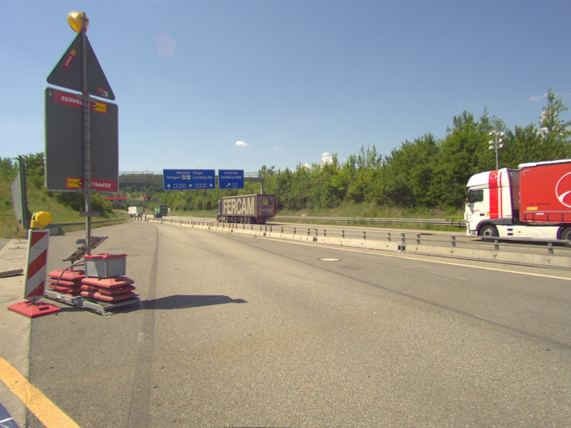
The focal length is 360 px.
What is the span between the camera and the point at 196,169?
204ft

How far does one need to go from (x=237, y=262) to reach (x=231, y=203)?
43399 mm

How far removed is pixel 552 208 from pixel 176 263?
1760 cm

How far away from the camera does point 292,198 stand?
63.9 m

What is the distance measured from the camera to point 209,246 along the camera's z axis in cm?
1652

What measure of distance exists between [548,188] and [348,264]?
48.4ft

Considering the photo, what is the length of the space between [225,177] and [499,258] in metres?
56.0

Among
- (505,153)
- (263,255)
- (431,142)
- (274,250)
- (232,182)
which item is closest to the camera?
(263,255)

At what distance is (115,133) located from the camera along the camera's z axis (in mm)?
6333

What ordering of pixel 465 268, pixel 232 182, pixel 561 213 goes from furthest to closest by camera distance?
pixel 232 182 > pixel 561 213 > pixel 465 268

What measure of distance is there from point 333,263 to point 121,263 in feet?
21.0

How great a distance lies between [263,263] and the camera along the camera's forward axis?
10.6 m

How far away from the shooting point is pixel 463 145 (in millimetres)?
37805

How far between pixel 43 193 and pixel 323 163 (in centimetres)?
4733

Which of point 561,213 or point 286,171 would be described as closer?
point 561,213

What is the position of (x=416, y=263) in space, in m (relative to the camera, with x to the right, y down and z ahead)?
(3.93, 1.45, 11.05)

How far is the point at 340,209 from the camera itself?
51718 mm

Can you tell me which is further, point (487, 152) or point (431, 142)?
point (431, 142)

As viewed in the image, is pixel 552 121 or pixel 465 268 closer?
pixel 465 268

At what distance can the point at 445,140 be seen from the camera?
135ft

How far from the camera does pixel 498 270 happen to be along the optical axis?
968 centimetres

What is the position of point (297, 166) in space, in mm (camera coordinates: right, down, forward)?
(2187, -8941, 69040)

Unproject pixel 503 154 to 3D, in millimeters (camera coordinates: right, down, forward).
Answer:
(19585, -5212, 33793)
